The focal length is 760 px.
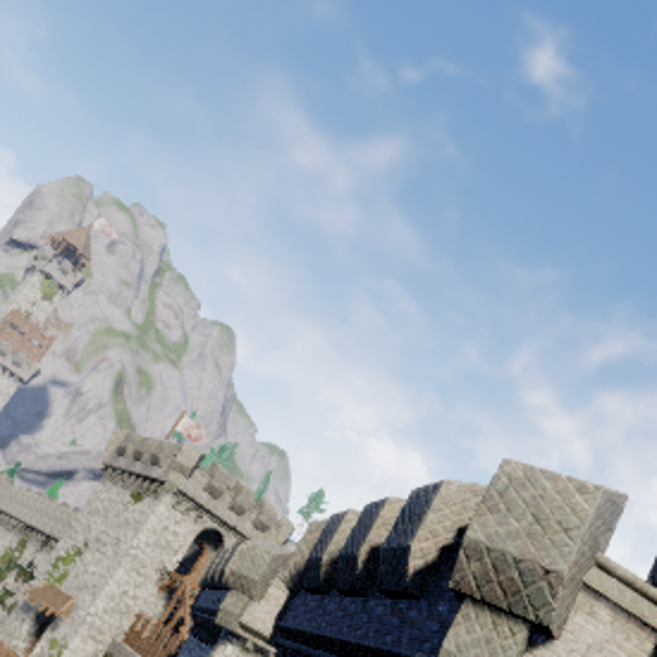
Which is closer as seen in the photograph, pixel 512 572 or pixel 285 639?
pixel 512 572

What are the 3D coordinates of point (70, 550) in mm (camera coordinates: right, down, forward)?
(-18379, 16520, 54248)

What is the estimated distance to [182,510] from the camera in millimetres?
51891

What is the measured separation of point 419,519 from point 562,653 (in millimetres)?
3181

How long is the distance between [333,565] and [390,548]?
420 cm

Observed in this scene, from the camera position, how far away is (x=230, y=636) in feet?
86.9

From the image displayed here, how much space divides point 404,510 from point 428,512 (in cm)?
113

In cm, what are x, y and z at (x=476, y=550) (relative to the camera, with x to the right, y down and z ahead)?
(183, 278, 890)

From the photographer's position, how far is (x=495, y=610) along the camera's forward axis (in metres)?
8.59

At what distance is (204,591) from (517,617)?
29739 millimetres

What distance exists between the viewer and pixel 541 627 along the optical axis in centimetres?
822

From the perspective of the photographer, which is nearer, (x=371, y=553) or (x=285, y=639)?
(x=371, y=553)

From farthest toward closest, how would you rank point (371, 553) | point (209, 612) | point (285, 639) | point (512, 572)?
point (209, 612) > point (285, 639) > point (371, 553) > point (512, 572)

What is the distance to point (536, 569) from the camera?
842cm

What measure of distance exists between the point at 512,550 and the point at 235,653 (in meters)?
20.7

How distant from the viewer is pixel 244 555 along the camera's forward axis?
89.4 feet

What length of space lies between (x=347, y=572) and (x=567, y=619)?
554 cm

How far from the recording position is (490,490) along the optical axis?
929 cm

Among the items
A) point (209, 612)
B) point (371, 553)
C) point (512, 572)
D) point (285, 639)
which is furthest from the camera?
point (209, 612)

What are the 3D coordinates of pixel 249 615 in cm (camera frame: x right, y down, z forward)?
(-280, 1056, 2640)

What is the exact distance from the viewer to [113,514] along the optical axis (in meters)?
53.8

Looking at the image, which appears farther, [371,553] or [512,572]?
[371,553]

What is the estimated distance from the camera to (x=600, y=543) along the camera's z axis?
9.08 m
